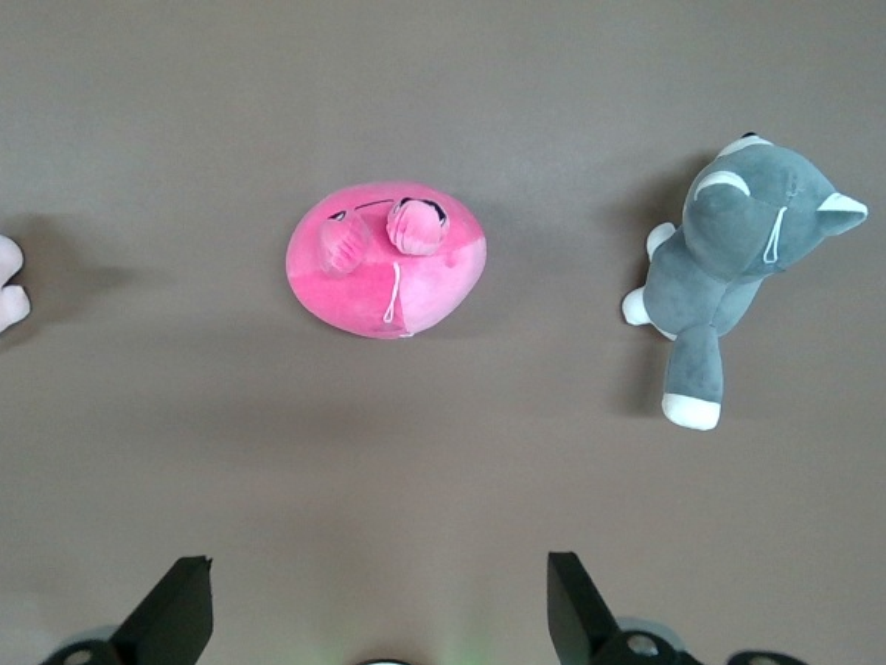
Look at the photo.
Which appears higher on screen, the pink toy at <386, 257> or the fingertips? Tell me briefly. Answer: In the image, the pink toy at <386, 257> appears higher than the fingertips.
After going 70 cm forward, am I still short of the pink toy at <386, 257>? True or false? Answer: False
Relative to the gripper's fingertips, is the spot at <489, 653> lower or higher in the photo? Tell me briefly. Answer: In the photo, the spot at <489, 653> appears lower than the gripper's fingertips.
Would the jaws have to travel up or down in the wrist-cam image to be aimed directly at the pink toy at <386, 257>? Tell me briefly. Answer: That's a move up.
